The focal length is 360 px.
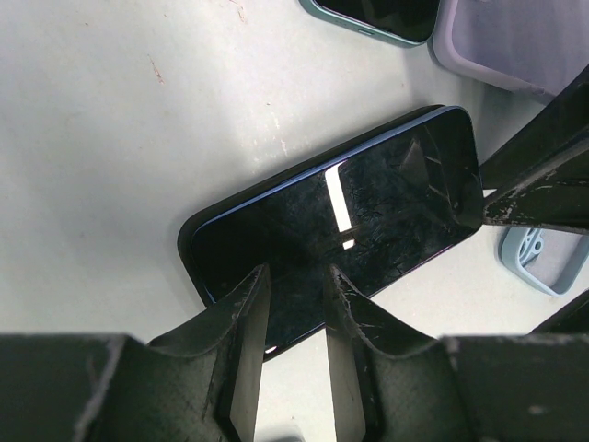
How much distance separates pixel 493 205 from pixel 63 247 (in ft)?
0.605

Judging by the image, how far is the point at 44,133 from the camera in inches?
4.82

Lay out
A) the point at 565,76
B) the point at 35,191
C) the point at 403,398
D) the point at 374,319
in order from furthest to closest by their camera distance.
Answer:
the point at 565,76
the point at 35,191
the point at 374,319
the point at 403,398

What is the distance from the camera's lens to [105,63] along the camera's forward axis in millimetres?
126

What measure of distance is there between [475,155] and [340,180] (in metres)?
0.076

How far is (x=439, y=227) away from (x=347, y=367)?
13.1 cm

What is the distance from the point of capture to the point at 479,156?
8.31 inches

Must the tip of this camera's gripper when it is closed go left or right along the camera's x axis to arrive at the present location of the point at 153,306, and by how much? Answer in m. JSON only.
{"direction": "left", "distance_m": 0.057}

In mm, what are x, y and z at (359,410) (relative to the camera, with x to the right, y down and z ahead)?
(11, 34, 64)

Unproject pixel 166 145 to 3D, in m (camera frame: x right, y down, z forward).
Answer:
(-0.050, -0.028, 0.139)

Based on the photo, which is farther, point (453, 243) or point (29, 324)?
point (453, 243)

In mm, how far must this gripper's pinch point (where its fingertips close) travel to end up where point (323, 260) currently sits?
19

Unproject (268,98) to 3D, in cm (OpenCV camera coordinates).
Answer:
(-1.2, -5.0, 15.3)

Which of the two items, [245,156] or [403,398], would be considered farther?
[245,156]

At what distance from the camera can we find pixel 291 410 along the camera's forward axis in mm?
188

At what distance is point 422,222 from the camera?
0.586 ft

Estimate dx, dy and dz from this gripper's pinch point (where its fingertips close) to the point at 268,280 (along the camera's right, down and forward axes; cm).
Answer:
(-0.9, 0.6, -0.9)

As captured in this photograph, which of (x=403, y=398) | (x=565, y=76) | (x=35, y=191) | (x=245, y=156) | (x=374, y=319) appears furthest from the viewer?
(x=565, y=76)

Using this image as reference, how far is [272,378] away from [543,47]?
9.45 inches

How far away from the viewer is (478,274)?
0.230 m

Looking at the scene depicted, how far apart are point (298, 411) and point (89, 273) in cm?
12.5

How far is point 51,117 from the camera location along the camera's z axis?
4.82 inches

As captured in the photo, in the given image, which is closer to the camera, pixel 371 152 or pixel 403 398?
pixel 403 398

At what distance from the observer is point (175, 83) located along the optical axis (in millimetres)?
137

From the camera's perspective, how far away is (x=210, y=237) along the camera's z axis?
0.140 meters

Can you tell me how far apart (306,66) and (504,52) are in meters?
0.121

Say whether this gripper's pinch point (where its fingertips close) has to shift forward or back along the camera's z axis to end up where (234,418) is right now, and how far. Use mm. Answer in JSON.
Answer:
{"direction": "back", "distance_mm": 79}
